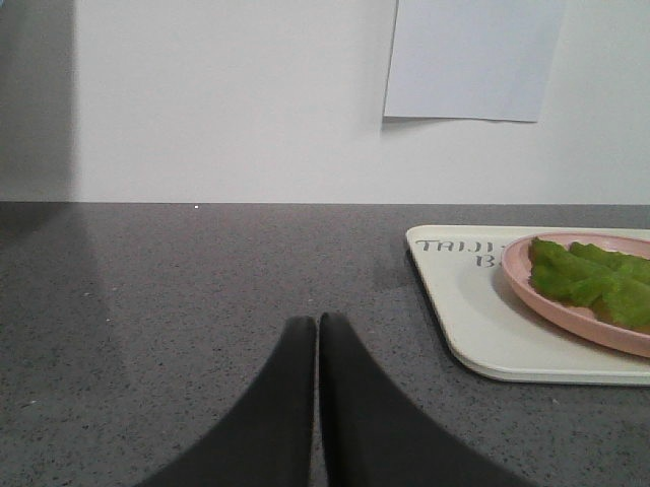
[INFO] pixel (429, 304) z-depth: 0.406 meters
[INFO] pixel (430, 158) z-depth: 0.659 meters
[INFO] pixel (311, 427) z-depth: 0.072 meters
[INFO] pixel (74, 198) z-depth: 0.659 meters
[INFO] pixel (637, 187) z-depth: 0.683 meters
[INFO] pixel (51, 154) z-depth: 0.639 meters
